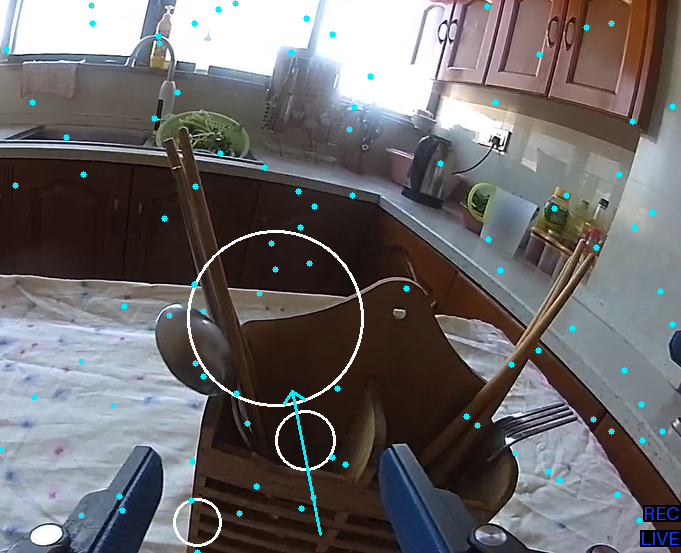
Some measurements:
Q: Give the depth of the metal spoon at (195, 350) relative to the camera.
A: 0.138 meters.
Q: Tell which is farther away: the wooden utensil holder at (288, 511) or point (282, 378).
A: Point (282, 378).
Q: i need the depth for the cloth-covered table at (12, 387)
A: 0.267 meters.
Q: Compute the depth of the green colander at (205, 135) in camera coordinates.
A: 1.291 meters.
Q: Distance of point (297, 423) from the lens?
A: 0.217 meters.
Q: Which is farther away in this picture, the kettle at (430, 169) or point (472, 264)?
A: The kettle at (430, 169).
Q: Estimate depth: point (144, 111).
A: 1.402 meters.
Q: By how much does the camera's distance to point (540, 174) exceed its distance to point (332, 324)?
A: 1.164 meters.
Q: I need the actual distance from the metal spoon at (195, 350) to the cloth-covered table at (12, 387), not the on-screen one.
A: 0.262 meters.
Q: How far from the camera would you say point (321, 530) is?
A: 0.178 meters.
